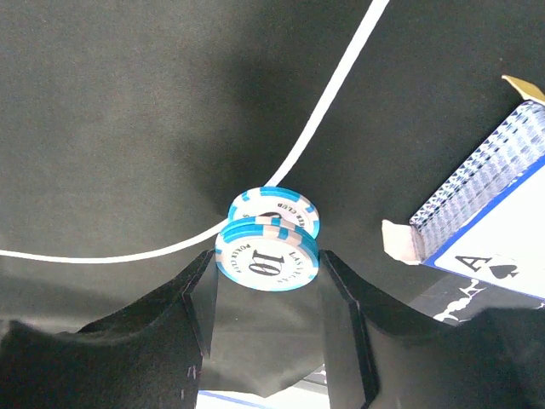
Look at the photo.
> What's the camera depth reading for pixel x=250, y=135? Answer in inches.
around 5.3 inches
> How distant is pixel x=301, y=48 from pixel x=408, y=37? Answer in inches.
around 1.2 inches
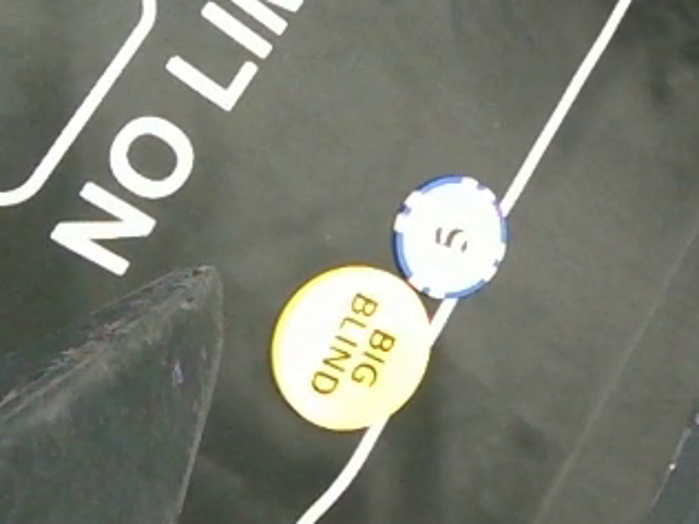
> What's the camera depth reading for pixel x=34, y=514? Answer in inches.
around 4.0 inches
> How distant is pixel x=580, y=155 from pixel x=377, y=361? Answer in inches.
around 3.9 inches
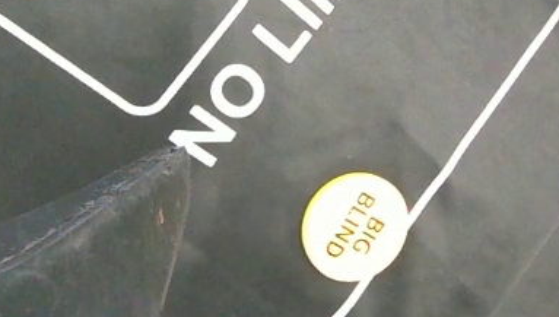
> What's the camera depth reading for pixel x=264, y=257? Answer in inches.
around 11.3 inches
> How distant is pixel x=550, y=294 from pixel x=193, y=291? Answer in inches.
around 7.5 inches
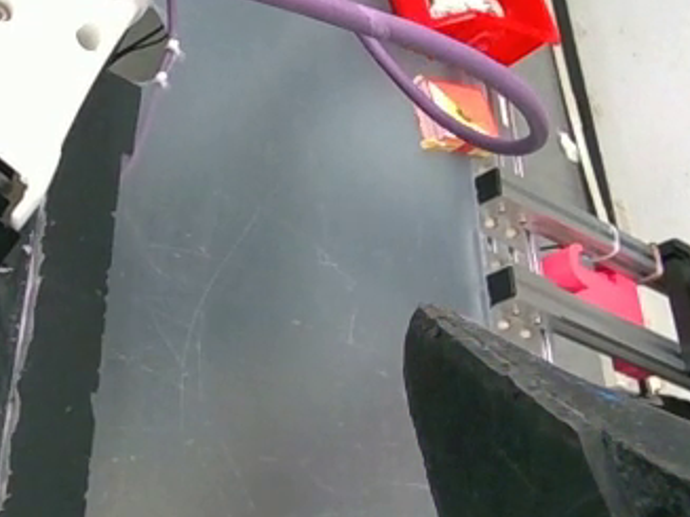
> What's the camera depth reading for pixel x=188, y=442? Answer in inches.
around 22.9 inches
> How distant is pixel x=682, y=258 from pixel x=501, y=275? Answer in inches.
around 11.4 inches
